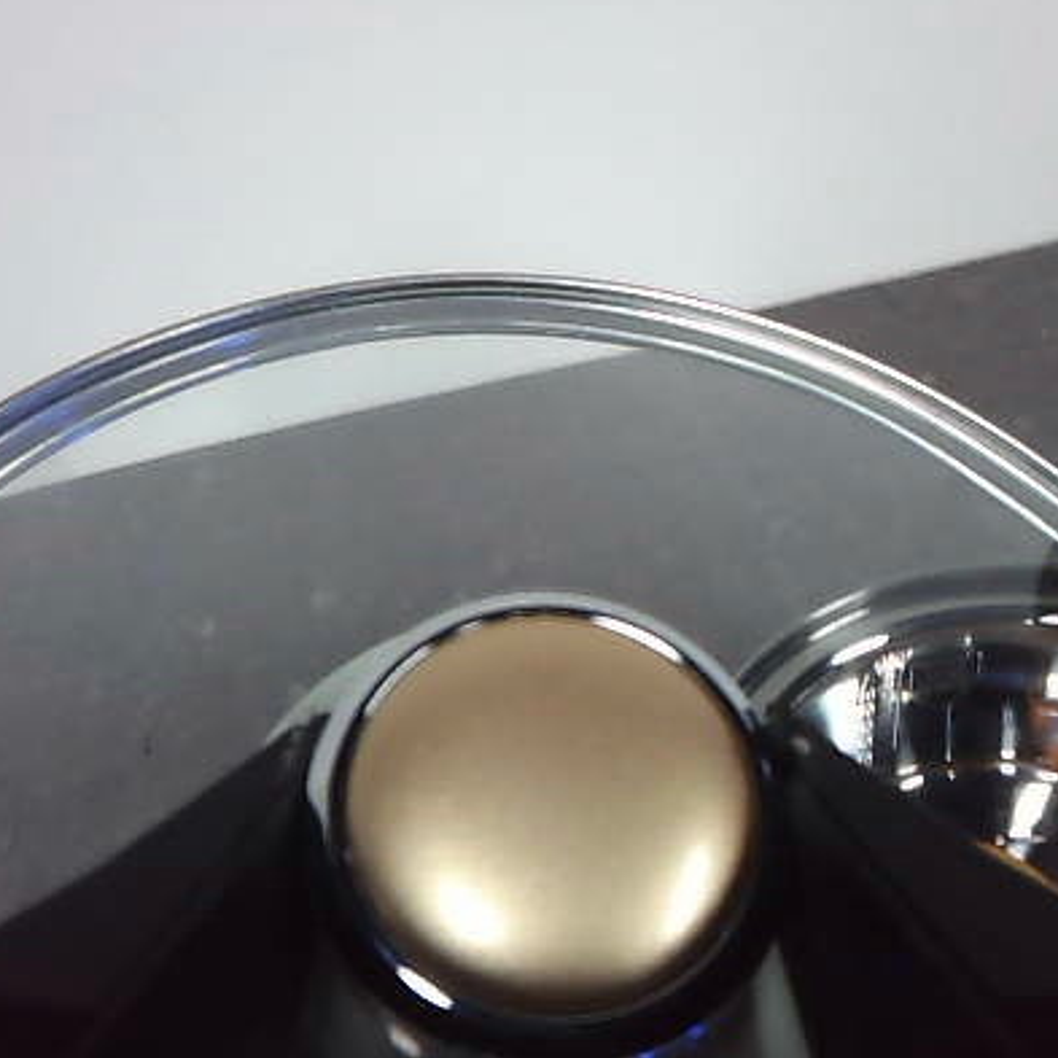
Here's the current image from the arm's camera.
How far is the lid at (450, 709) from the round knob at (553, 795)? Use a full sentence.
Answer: The direct distance between the lid at (450, 709) and the round knob at (553, 795) works out to 1.2 centimetres.
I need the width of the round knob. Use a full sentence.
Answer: The physical width of the round knob comes out to 3.4 centimetres.
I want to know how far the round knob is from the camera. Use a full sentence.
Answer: The distance between the lens and the round knob is 10.0 centimetres.
